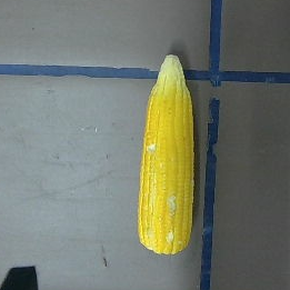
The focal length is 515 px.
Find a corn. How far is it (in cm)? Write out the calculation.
Pixel: (167, 161)
Edge pixels: (163, 253), (173, 55)
Size in pixels = √((173 - 163)² + (253 - 55)²) = 198 px
Real size ≈ 18.0 cm
Distance from the camera = focal length × real size / size in pixels = 515 × 18.0 / 198 = 46.8 cm
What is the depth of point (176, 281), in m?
0.52
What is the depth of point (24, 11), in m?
0.48
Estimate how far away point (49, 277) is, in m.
0.52
